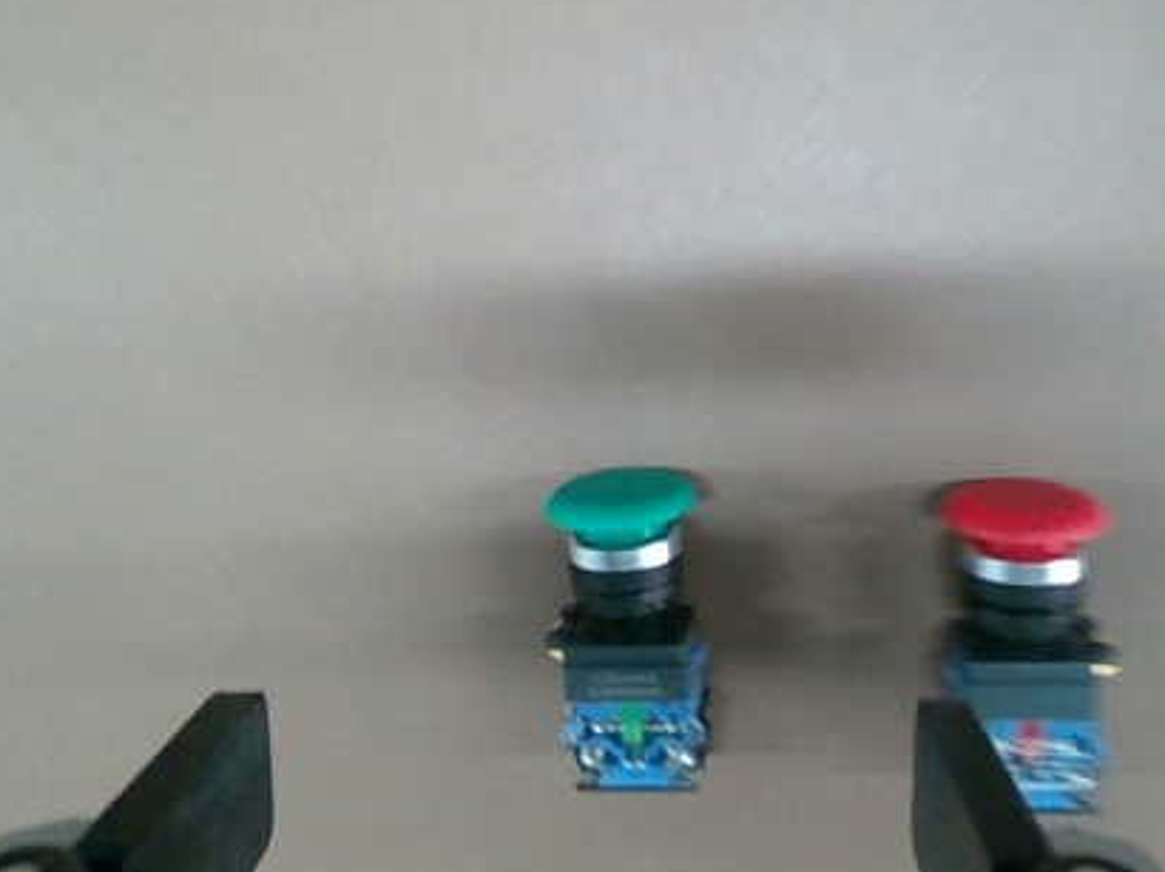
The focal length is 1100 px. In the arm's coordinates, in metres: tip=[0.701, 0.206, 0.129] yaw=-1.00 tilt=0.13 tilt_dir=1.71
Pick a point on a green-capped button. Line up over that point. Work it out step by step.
Green-capped button: at (626, 626)
Going straight down, the gripper lands at: (685, 533)
Offset right in the image ≈ -0.015 m
Offset up in the image ≈ -0.024 m
Image right, in the arm's axes = (cos(yaw), sin(yaw)) = (cos(-1.00), sin(-1.00)) = (0.540, -0.841)
Image up, in the arm's axes = (-sin(yaw), cos(yaw)) = (0.841, 0.540)
Move = offset right · image right + offset up · image up = -0.015 · (0.540, -0.841) + (-0.024) · (0.841, 0.540) = (-0.028, 0.000) m
New position = tip + move = (0.701, 0.206) + (-0.028, 0.000) = (0.673, 0.206) m
Distance to move = √((-0.028)² + 0.000²) = 0.028 m
Lined up already (within 0.02 m)? 0.028 ≥ 0.02, so no
